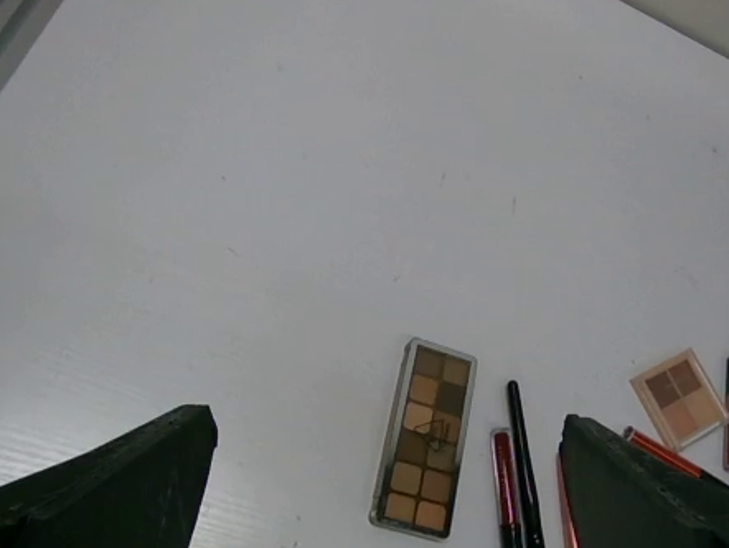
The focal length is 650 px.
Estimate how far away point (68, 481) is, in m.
0.095
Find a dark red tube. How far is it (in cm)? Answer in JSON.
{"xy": [507, 504], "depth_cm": 43.5}
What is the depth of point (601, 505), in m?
0.120
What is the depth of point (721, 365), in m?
0.550
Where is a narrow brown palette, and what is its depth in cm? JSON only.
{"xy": [426, 436], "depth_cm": 43.3}
